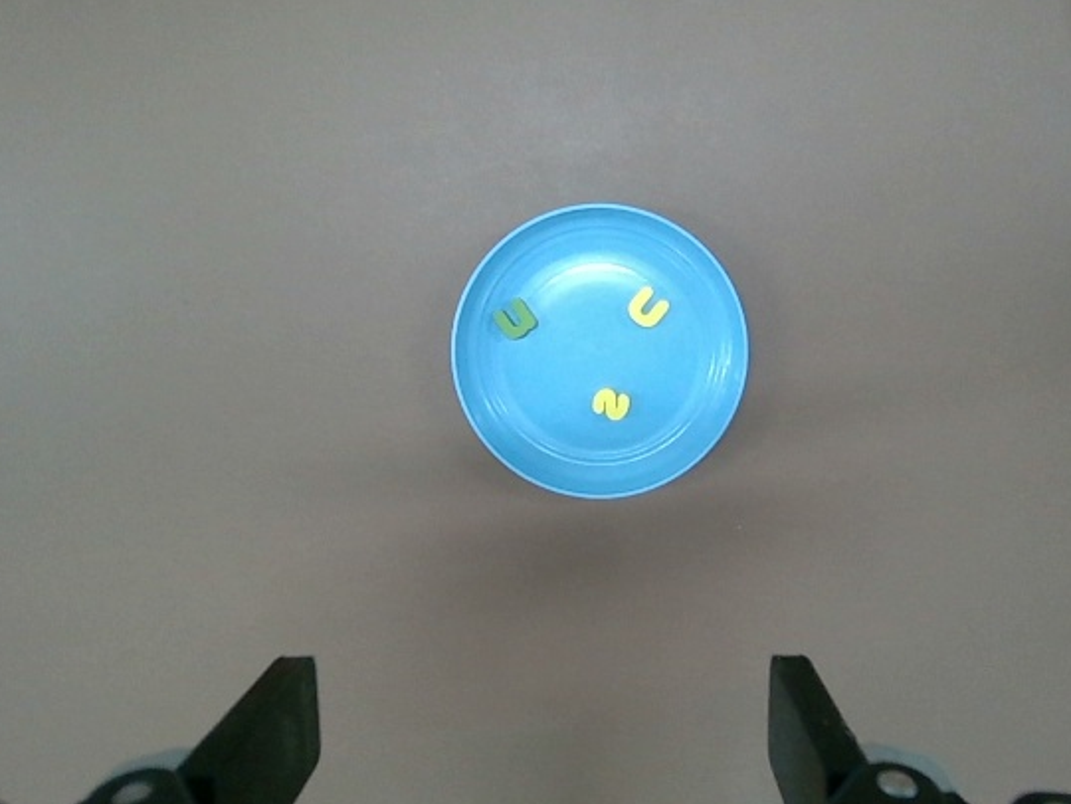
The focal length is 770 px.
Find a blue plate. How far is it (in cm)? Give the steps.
Position in the image: (598, 333)
Endpoints: (452, 351), (747, 351)
Size in the image = 747 - 452 = 295 px
Physical size ≈ 19.6 cm
Depth = focal length × physical size / size in the image = 770 × 19.6 / 295 = 51.2 cm
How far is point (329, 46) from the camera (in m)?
0.504
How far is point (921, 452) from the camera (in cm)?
54.6
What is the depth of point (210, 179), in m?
0.517
